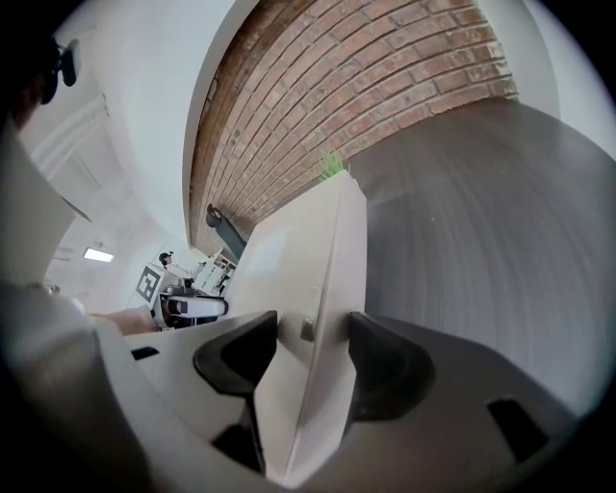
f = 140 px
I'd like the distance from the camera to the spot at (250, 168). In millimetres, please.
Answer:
745 millimetres.
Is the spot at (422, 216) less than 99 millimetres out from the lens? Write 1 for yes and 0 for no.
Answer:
0
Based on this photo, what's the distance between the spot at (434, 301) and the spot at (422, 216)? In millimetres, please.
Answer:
119 millimetres.
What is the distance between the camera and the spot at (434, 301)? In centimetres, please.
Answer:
10.9 centimetres.
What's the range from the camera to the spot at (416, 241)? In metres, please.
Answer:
0.160 metres.
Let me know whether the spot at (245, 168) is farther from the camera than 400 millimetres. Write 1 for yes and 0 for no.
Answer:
1
